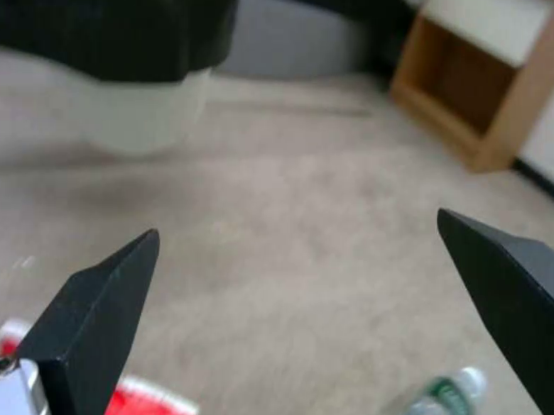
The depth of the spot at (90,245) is 45.1 centimeters.
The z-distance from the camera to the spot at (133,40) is 30.9 centimeters.
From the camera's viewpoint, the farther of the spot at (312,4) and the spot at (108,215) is the spot at (312,4).
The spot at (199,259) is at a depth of 49.9 centimeters.
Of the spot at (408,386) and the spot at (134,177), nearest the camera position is the spot at (408,386).
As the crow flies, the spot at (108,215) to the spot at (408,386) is 45.3 centimeters.
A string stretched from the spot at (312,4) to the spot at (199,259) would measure 80.1 centimeters.
